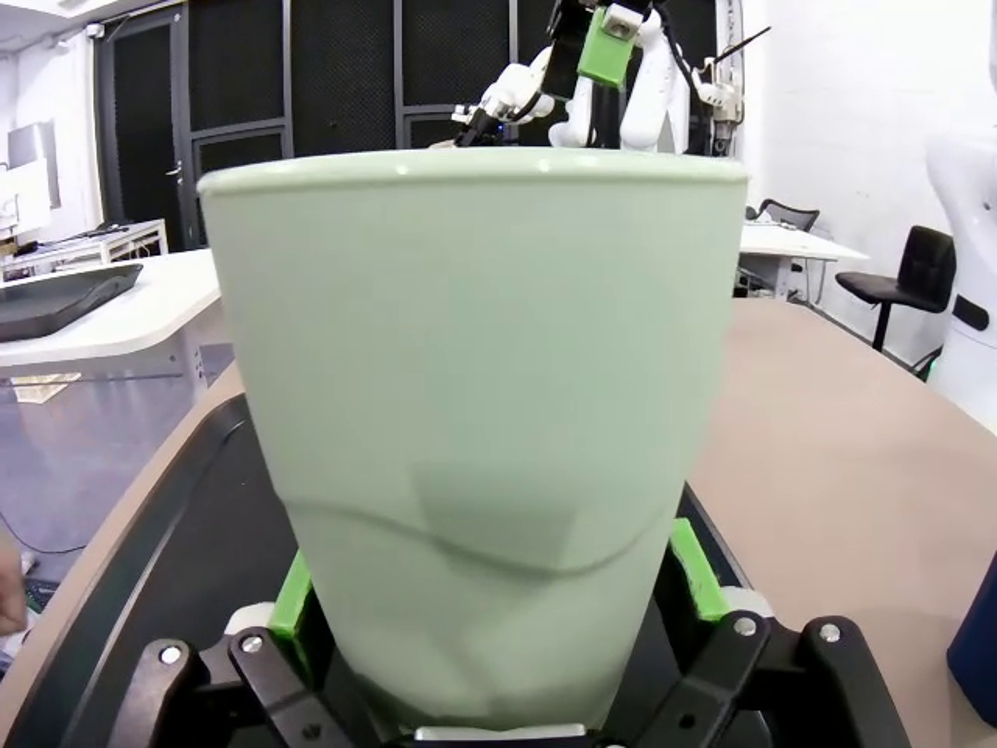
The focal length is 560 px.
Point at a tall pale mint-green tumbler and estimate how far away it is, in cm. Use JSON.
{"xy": [479, 331], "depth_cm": 6.0}
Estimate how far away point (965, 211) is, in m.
0.45
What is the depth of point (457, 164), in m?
0.05
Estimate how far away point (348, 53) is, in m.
3.77
